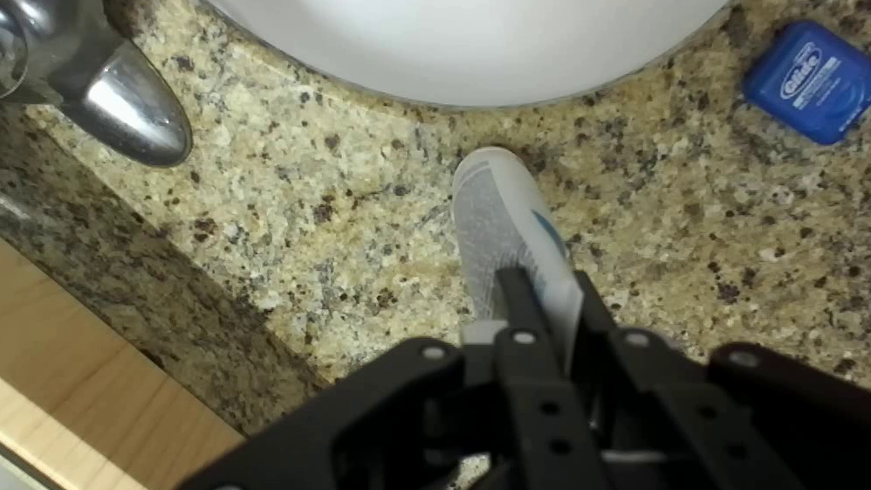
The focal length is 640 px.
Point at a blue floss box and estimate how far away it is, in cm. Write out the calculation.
Position in the image: (815, 82)
Endpoints: (768, 51), (861, 112)
Apparent size = √((861 − 768)² + (112 − 51)²) = 111 px
Physical size ≈ 4.9 cm
Distance = focal length × physical size ÷ apparent size = 640 × 4.9 ÷ 111 = 28.3 cm
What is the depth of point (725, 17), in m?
0.29
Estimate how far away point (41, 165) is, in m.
0.32
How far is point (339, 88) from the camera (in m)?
0.32
